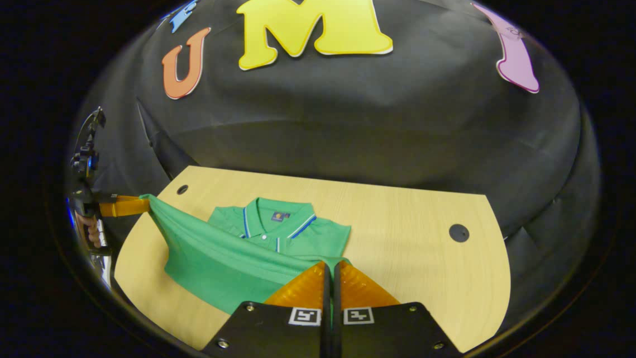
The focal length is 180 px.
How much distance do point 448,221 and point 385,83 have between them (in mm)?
367

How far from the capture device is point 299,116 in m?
0.39

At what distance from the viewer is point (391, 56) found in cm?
24.3

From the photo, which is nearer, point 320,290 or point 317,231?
point 320,290

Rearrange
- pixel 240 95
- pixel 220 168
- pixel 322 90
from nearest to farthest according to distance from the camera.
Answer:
1. pixel 322 90
2. pixel 240 95
3. pixel 220 168

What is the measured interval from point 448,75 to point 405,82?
9.5 cm

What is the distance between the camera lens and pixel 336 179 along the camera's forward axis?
500mm

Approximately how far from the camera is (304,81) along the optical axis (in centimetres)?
33.5

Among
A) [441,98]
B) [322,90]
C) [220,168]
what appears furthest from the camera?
[220,168]

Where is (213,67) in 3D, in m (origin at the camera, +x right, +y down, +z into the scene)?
(-0.308, -0.360, 0.351)

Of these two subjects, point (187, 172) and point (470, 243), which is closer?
point (470, 243)

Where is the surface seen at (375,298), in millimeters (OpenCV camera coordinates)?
(31, 76, 77)

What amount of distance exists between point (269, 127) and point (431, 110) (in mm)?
382

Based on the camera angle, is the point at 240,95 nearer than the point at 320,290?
No

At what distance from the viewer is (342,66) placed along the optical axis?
0.953 feet

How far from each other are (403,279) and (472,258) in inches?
6.47

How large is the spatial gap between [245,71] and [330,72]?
220mm

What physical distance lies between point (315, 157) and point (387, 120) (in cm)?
21.0

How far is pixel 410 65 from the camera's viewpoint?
0.790 ft

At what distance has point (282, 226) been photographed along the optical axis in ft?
1.23

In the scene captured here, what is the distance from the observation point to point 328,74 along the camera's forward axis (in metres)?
0.31

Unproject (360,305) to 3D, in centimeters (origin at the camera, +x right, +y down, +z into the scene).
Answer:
(2.1, 7.6, 7.1)

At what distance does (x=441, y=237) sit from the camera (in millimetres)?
296
